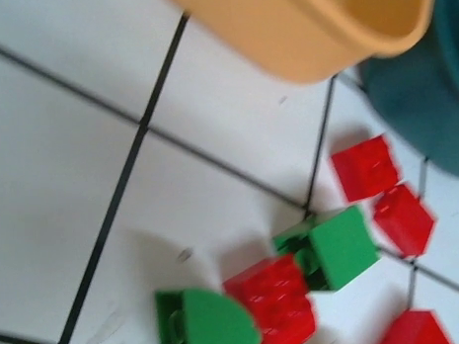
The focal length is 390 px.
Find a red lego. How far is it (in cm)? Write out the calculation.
Pixel: (365, 168)
Edges: (339, 180), (392, 159)
Size in the image = √((392 - 339)² + (180 - 159)²) = 57 px
Physical size ≈ 3.6 cm
Depth = focal length · physical size / size in the image = 390 · 3.6 / 57 = 24.6 cm
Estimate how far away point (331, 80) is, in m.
0.250
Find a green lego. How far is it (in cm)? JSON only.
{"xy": [209, 334], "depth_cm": 14.6}
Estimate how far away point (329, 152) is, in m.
0.239
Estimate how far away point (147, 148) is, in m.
0.176
